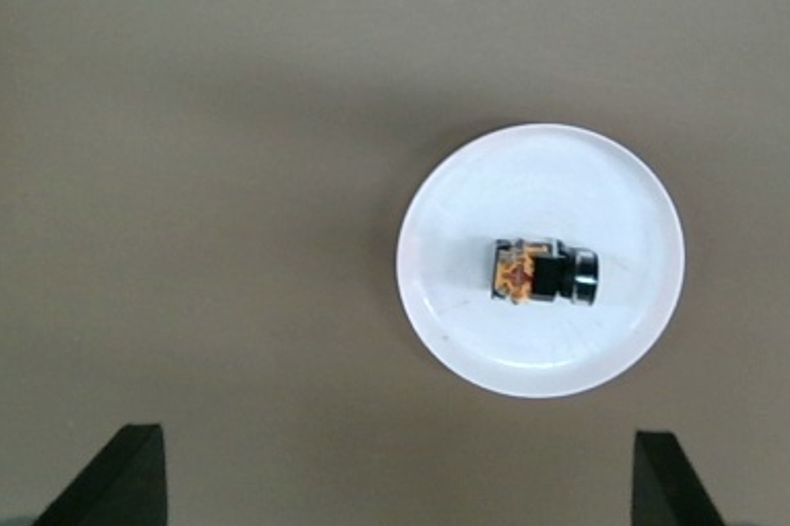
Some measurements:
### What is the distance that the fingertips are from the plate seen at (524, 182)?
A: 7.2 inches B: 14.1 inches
B

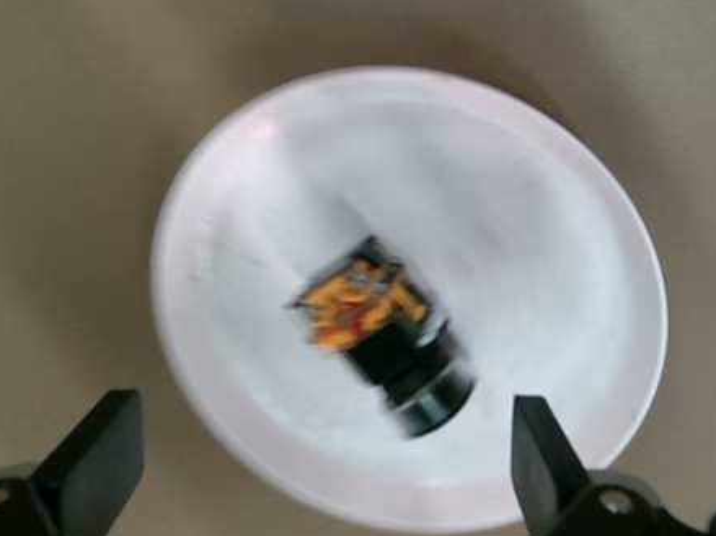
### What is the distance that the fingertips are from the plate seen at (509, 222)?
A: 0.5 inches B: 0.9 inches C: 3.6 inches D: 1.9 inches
C

